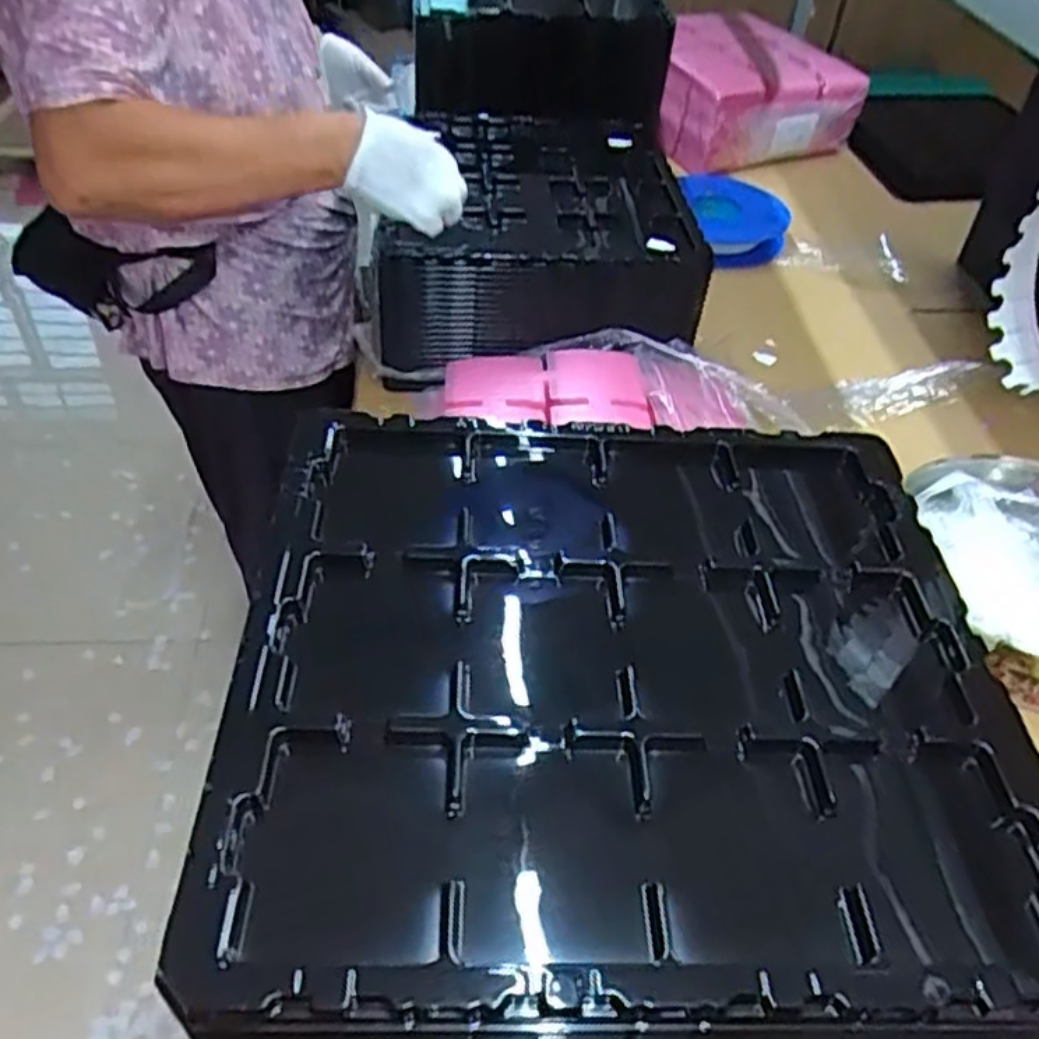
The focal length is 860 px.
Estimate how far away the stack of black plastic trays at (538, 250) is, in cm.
101.8
